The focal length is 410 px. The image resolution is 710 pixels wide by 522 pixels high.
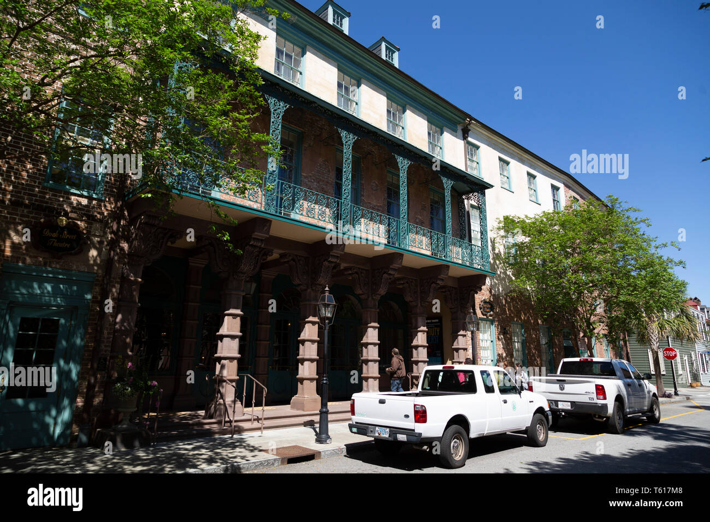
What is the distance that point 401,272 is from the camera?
596 inches

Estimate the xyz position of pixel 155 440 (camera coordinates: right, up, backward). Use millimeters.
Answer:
(-4056, -3656, -8297)

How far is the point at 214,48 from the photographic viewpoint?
25.8 feet

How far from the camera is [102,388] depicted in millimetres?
8570

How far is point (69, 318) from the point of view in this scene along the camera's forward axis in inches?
340

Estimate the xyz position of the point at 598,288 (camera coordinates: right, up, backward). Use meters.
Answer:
(10.93, -1.24, -18.25)

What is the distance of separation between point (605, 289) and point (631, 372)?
21.9ft

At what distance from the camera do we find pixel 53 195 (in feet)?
28.2

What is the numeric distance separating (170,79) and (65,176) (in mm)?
3407

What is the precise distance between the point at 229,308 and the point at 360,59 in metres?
10.5

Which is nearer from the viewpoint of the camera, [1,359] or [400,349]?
[1,359]

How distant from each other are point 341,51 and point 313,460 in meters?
13.3

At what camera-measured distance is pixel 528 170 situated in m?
23.3

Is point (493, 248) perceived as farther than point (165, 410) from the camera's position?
Yes

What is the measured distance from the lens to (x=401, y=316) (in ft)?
61.1

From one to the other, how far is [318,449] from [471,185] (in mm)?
12738

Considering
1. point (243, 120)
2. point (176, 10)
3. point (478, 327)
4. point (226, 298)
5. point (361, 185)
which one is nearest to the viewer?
point (176, 10)

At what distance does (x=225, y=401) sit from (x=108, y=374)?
263 cm

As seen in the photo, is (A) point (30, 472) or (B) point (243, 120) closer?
(A) point (30, 472)

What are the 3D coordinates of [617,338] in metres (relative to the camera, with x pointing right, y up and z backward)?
(12.49, -3.68, -19.38)

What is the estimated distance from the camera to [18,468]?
6441mm

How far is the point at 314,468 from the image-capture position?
7309mm

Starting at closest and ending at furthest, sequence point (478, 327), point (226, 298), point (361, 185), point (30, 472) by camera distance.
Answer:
point (30, 472)
point (226, 298)
point (361, 185)
point (478, 327)
